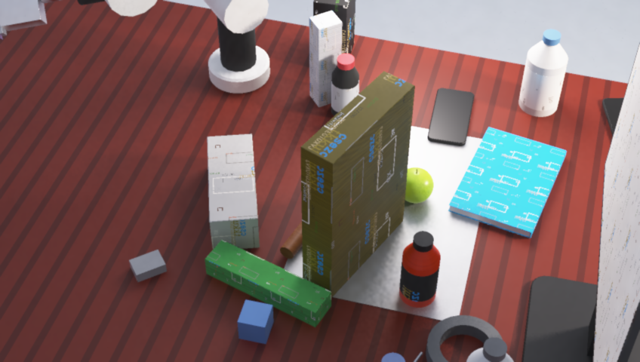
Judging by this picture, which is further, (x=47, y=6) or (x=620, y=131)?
(x=47, y=6)

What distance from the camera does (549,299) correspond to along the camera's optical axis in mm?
1564

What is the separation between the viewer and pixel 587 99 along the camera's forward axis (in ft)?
6.211

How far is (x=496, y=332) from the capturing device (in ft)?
4.935

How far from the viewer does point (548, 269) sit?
161.6 centimetres

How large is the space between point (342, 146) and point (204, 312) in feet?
1.189

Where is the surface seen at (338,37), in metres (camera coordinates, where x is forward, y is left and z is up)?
(1.782, -0.032, 0.249)

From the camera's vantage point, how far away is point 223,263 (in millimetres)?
1576

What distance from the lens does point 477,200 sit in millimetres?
1696

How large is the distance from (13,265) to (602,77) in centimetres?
196.9

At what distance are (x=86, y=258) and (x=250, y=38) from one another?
0.504m

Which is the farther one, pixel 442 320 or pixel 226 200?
pixel 226 200

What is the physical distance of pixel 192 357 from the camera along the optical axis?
1.502 metres

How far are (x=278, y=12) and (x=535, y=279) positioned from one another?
1844 millimetres

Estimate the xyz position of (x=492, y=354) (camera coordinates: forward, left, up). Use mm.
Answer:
(1317, -220, -221)

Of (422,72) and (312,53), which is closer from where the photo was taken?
(312,53)

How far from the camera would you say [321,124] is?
1846mm
